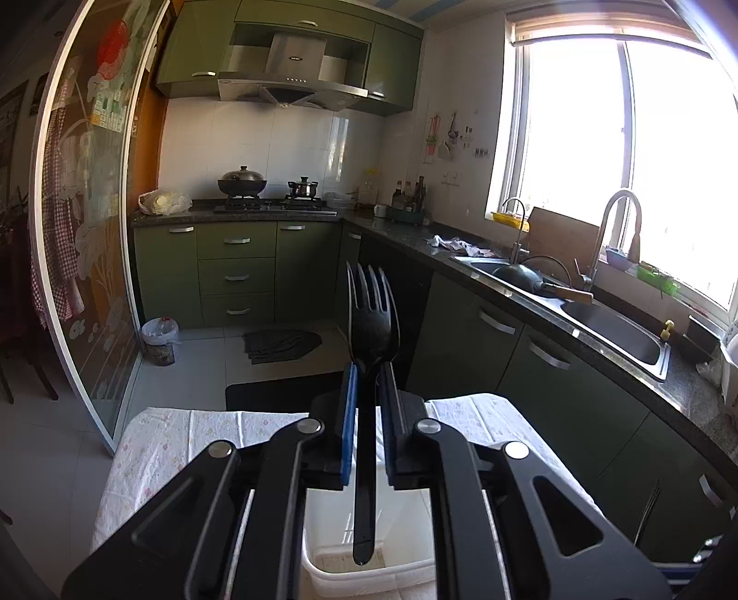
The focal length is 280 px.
[INFO] nearest pick (the point at (383, 207), the black plastic fork at (371, 319)): the black plastic fork at (371, 319)
[INFO] Euclidean the black plastic fork at (371, 319)–the point at (498, 168): 1.55 m
[INFO] true distance the point at (383, 207) to the point at (485, 279): 1.19 m
[INFO] distance from the point at (556, 350) to the point at (488, 125): 1.32 m
[INFO] the point at (287, 193) / the point at (422, 94) distance: 1.25 m
